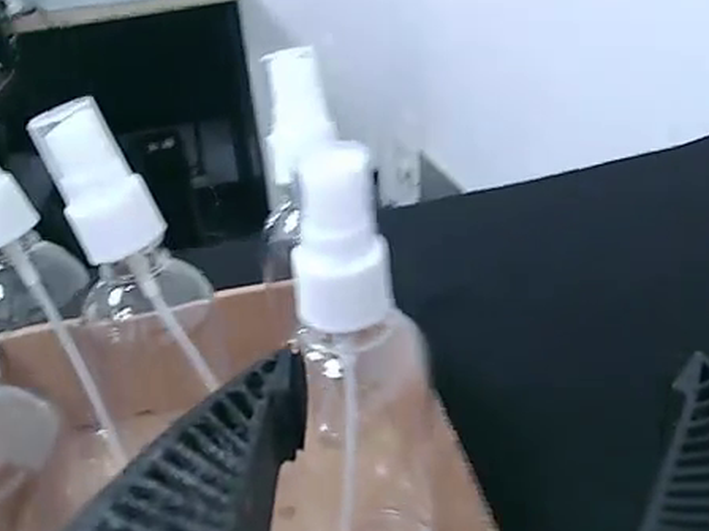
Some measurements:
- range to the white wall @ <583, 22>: 728 millimeters
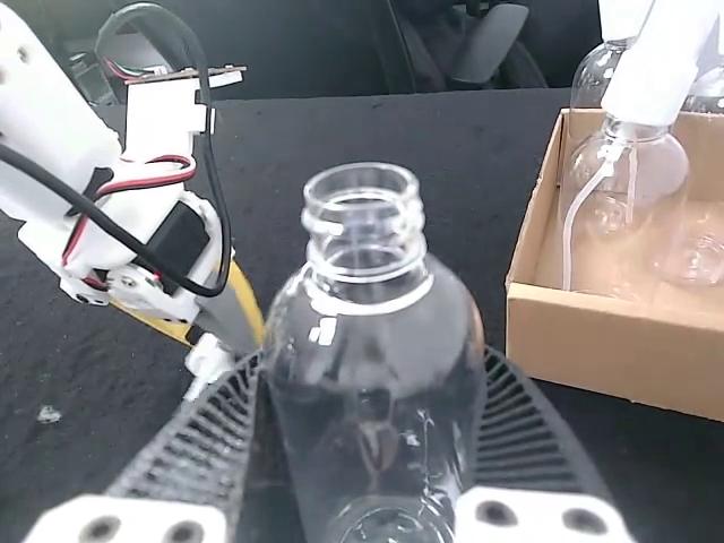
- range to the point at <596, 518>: 74 millimeters
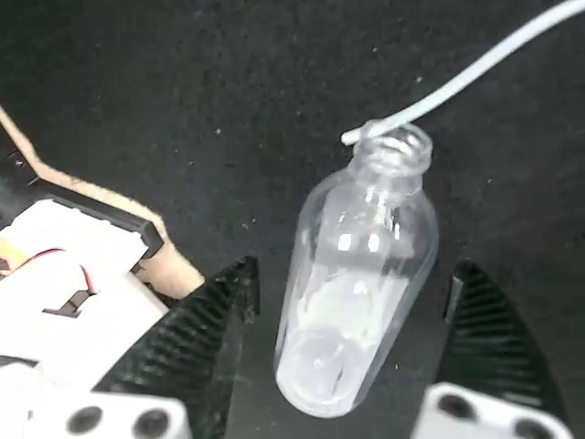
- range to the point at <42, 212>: 188 millimeters
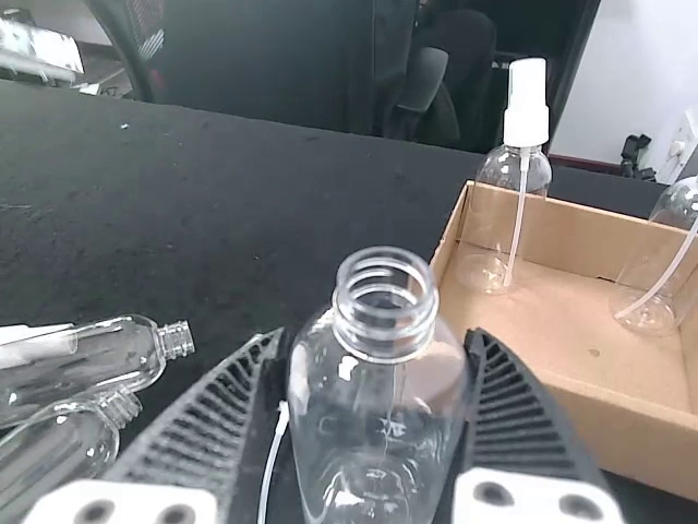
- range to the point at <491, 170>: 284 millimeters
